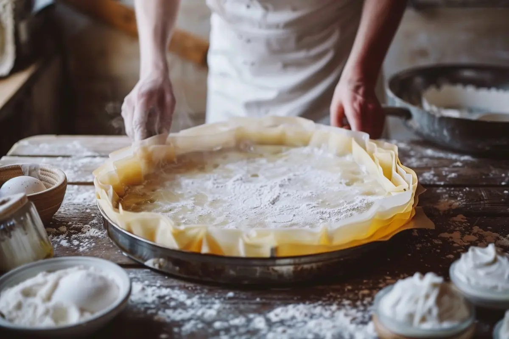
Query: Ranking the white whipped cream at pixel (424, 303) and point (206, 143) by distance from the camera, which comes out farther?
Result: Point (206, 143)
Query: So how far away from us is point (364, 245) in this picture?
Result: Around 31.2 inches
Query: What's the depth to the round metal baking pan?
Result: Around 30.3 inches
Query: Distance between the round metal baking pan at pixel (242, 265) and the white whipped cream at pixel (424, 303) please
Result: Around 7.0 inches
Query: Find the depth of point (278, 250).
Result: Around 30.3 inches
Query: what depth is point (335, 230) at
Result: Around 30.6 inches
